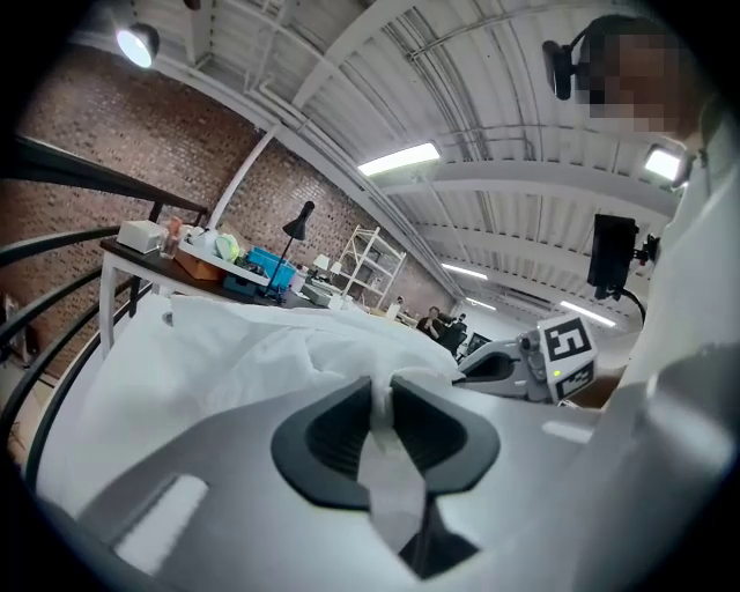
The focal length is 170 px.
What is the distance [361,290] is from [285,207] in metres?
2.28

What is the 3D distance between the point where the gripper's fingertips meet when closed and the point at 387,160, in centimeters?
221.5

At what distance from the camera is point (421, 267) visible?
16.591ft

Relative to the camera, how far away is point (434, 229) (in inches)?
149.41

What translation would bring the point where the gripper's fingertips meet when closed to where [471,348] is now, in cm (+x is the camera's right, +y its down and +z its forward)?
(304.5, 177.1, 489.7)

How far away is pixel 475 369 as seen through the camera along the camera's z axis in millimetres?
224

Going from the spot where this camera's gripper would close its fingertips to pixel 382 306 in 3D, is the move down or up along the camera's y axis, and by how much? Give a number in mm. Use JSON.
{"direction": "down", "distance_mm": 348}

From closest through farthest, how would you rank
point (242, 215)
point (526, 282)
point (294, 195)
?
point (242, 215) < point (294, 195) < point (526, 282)

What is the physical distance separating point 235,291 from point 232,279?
0.176ft

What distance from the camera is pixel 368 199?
3273mm

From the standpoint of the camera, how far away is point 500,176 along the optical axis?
4.783ft

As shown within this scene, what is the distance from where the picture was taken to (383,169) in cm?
190.2

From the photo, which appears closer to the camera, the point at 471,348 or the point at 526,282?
the point at 526,282

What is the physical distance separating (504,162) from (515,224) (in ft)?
4.17

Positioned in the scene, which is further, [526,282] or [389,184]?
[526,282]

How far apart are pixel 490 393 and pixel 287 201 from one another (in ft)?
10.15

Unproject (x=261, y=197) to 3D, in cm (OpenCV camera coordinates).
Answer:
(-166.5, -139.1, 213.6)

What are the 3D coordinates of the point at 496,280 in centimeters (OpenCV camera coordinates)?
(318.3, -28.5, 404.6)

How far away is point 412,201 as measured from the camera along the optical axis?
328.0 cm

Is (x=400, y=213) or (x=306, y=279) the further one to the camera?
(x=400, y=213)

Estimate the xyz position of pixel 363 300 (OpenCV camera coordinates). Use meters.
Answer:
(-0.257, 0.200, 3.991)

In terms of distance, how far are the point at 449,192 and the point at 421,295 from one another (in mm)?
3492

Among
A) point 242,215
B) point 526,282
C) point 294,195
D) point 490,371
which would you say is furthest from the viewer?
point 526,282

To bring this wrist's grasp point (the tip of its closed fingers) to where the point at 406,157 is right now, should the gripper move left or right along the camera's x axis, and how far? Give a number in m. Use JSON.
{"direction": "right", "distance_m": 0.320}

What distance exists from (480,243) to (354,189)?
2633 millimetres

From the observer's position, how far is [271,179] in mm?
2130

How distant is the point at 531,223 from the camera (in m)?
2.06
